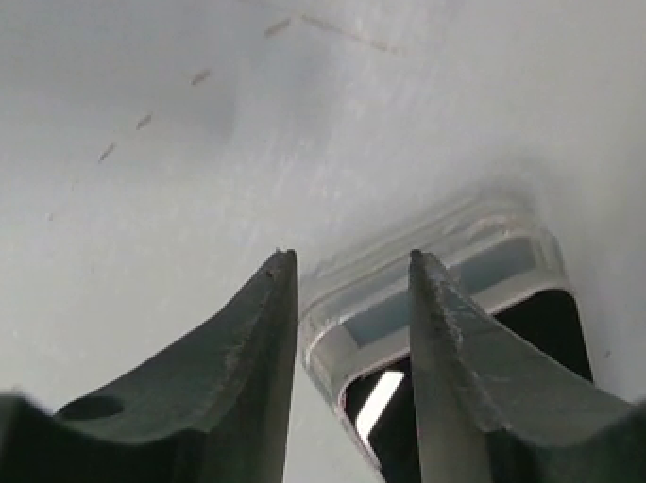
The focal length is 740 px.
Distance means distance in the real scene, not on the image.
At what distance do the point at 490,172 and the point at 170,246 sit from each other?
3.25 inches

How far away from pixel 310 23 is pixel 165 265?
68 mm

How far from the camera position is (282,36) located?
0.154 m

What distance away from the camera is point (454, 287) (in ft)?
0.394

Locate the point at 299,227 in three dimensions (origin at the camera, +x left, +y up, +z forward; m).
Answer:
(0.006, 0.004, 0.183)

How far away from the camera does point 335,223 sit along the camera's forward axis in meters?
0.185

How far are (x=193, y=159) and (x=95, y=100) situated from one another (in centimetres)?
2.5

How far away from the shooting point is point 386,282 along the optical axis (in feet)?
0.657

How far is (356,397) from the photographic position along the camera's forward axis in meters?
0.197

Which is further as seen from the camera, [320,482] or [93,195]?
[320,482]

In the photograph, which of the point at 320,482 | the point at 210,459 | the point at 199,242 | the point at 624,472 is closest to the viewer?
the point at 624,472

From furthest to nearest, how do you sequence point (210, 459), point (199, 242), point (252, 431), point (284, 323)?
point (199, 242) > point (284, 323) > point (252, 431) > point (210, 459)

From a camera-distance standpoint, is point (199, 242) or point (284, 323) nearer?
point (284, 323)

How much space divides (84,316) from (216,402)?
4.60 inches

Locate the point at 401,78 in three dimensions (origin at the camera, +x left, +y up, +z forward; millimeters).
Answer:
(-18, 38, 166)

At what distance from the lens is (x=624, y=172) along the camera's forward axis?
19.9cm

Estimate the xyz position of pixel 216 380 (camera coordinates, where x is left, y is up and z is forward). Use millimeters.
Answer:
(12, -15, 85)

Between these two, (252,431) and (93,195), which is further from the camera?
(93,195)

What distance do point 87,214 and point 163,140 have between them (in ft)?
0.081

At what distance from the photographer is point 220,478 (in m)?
0.068

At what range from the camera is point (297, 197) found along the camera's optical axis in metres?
0.178

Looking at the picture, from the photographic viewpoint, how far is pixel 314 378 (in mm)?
209
